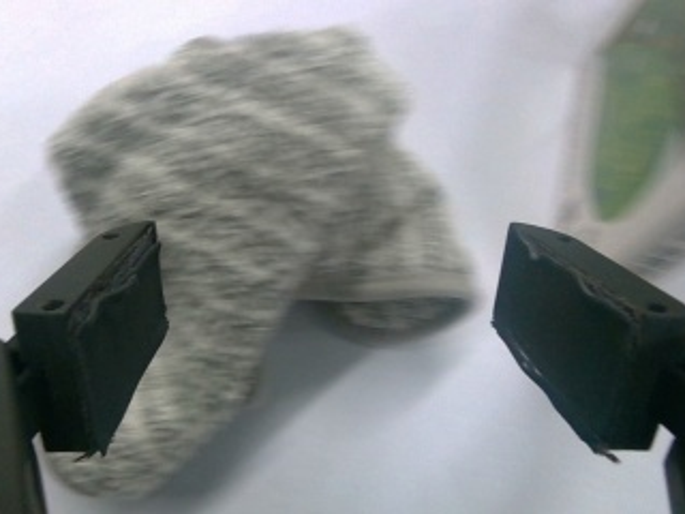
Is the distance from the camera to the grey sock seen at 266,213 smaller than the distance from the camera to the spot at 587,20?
yes
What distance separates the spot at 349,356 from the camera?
about 7.7 inches
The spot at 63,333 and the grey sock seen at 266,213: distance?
about 3.0 inches
